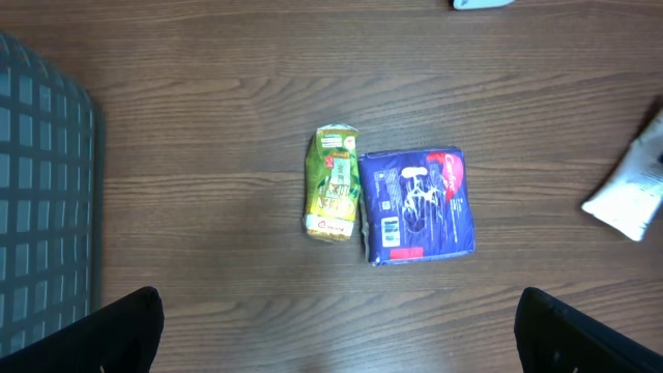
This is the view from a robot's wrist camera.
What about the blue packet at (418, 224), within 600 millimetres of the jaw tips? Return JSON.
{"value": true}

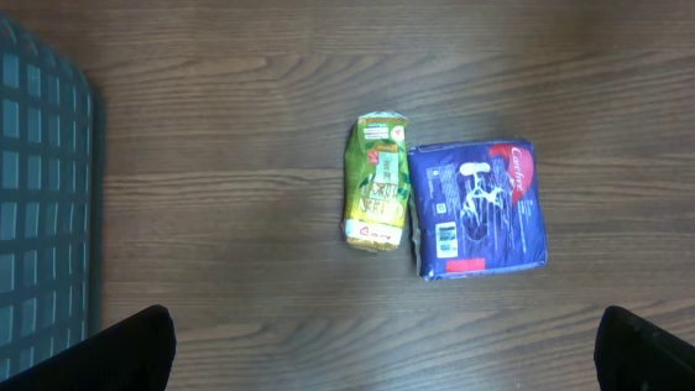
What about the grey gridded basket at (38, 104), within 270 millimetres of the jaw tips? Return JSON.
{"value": false}

